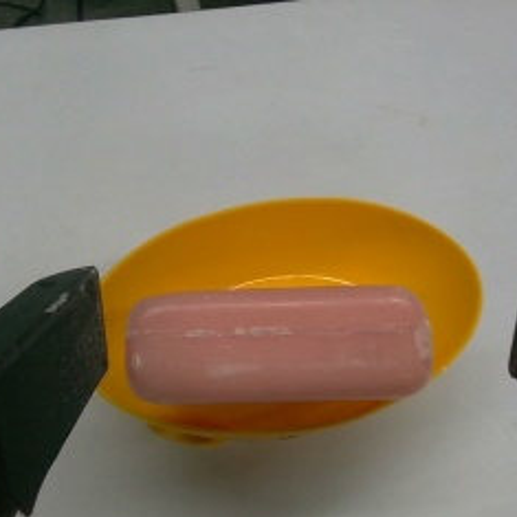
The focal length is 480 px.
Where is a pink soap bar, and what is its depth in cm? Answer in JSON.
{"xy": [291, 344], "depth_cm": 11.7}
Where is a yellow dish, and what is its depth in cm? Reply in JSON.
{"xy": [302, 240], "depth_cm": 17.3}
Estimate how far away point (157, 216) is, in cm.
22.6
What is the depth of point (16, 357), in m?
0.07
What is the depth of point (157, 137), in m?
0.25
